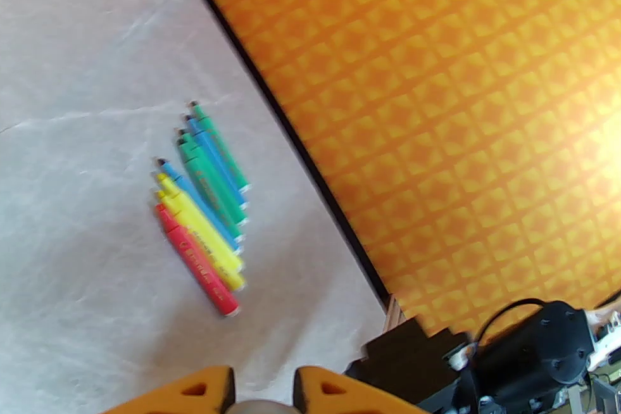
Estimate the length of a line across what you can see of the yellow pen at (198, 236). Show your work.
True size ~ 12.0 cm
Opposite edges: (161, 190), (240, 289)
Size in pixels = sqrt((240 - 161)**2 + (289 - 190)**2) = 127 px
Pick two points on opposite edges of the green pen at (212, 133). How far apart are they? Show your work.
True size ~ 12.2 cm
Opposite edges: (193, 101), (246, 190)
Size in pixels = sqrt((246 - 193)**2 + (190 - 101)**2) = 104 px
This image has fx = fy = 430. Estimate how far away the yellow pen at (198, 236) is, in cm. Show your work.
Distance = focal length * true size / size in pixels = 430 * 12.0 / 127 = 40.6 cm
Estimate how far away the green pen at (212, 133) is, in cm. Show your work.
Distance = focal length * true size / size in pixels = 430 * 12.2 / 104 = 50.4 cm
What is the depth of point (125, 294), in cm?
30.2
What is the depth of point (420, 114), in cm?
68.4
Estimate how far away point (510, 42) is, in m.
0.591
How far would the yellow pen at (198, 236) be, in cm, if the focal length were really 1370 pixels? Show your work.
Distance = focal length * true size / size in pixels = 1370 * 12.0 / 127 = 129.4 cm
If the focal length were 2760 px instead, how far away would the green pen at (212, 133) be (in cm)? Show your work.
Distance = focal length * true size / size in pixels = 2760 * 12.2 / 104 = 323.8 cm
